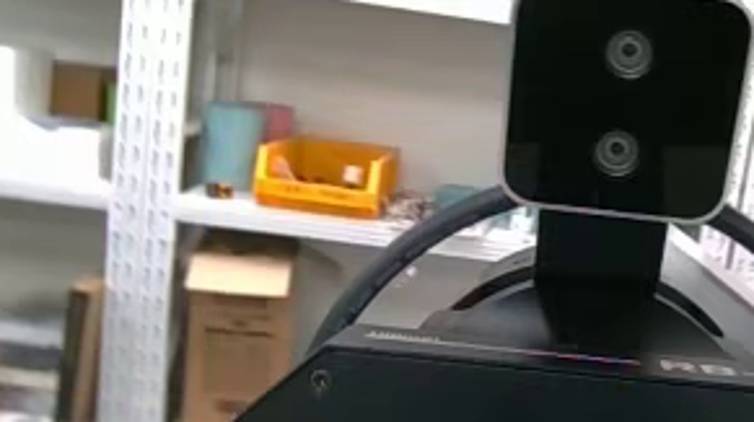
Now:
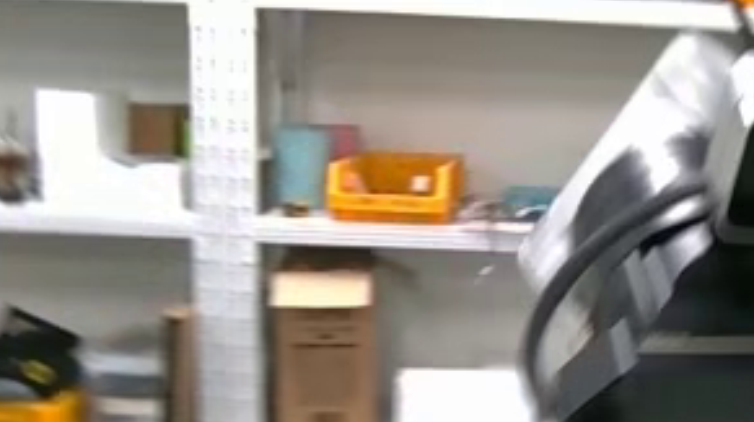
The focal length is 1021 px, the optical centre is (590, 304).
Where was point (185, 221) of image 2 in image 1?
[102, 191]
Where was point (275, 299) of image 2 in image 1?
[191, 280]
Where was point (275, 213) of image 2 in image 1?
[198, 192]
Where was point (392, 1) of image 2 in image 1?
out of view
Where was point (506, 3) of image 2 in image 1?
[455, 1]
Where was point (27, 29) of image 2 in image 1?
out of view
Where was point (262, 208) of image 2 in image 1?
[185, 185]
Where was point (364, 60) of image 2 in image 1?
[305, 42]
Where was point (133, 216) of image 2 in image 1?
[46, 181]
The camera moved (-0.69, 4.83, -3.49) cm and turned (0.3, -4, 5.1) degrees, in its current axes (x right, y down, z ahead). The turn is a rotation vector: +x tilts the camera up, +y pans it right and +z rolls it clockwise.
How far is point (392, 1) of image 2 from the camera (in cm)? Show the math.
In image 1: out of view, so can't triangulate
Depth ≈ 252.0 cm
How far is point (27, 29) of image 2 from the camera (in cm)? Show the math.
In image 1: out of view, so can't triangulate
Depth ≈ 272.6 cm
